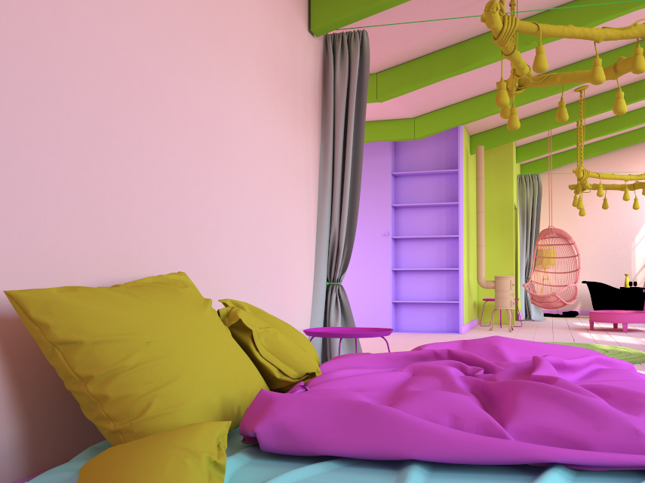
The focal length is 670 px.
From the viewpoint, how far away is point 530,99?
846 cm

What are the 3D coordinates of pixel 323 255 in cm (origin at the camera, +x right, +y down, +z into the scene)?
(1, 11, 515)

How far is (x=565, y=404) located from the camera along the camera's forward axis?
199cm

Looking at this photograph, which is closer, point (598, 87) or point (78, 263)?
point (78, 263)

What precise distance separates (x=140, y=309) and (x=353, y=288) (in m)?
7.70

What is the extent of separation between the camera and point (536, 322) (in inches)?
468

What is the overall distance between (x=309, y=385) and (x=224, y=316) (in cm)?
49

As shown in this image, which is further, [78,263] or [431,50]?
[431,50]

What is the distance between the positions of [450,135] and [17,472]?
8.39 meters

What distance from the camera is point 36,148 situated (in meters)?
2.41

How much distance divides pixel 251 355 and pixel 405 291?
7235 mm

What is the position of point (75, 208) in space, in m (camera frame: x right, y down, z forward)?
(-0.94, -0.13, 2.59)

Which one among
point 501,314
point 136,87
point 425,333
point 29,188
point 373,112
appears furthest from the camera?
point 501,314

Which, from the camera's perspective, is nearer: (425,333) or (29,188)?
(29,188)

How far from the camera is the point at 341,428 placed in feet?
6.59

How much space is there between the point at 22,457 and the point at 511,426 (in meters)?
1.63

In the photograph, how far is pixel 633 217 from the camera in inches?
539

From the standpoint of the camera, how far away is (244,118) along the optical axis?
402 cm

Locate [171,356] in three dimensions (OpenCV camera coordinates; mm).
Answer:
(-492, 375, 2192)

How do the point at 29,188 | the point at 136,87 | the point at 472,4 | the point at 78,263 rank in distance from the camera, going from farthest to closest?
the point at 472,4 > the point at 136,87 > the point at 78,263 > the point at 29,188

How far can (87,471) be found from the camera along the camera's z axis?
183 cm

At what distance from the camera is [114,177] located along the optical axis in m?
2.82

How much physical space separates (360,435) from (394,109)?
694 cm
